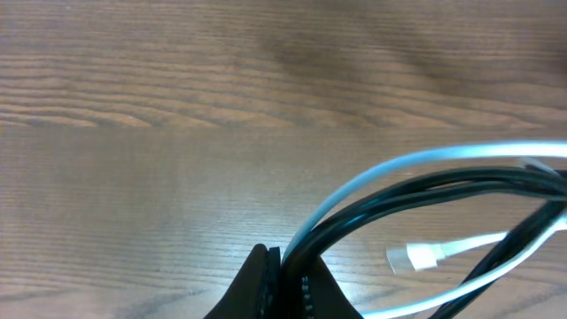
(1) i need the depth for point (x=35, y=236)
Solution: ~32 cm
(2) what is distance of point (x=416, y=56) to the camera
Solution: ~33 cm
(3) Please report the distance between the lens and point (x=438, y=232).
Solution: ~32 cm
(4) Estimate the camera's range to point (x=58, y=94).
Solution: ~32 cm
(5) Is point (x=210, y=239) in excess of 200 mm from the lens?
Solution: Yes
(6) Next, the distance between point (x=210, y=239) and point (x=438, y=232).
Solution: ~26 cm
